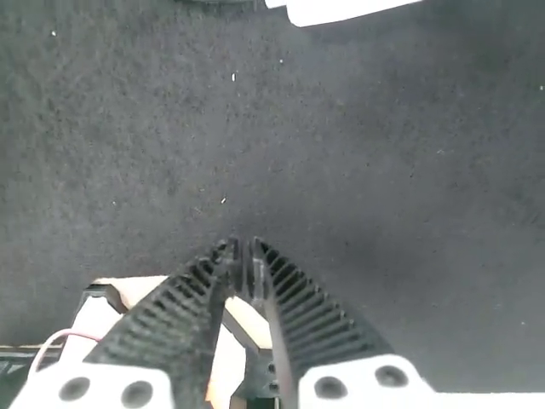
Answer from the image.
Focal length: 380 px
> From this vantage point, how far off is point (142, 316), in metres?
It's about 0.093 metres away.
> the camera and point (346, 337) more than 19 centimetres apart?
No
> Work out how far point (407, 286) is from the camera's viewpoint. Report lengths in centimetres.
Close to 20.7 centimetres.
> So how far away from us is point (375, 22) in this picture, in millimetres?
Its depth is about 151 millimetres.
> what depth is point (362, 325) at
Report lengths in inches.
I'd estimate 3.6 inches.
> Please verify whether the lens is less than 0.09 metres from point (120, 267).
No
